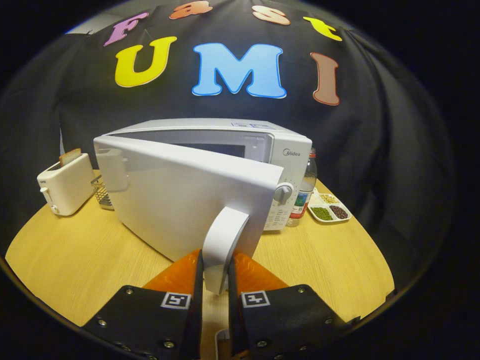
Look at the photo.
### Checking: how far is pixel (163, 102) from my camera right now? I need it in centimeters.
53.5 centimeters

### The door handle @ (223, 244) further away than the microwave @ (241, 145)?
No

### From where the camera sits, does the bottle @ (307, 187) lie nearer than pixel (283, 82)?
Yes

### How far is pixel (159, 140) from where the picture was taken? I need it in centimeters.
23.9 centimeters

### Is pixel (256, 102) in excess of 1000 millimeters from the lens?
No

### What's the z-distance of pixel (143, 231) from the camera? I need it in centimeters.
24.3 centimeters

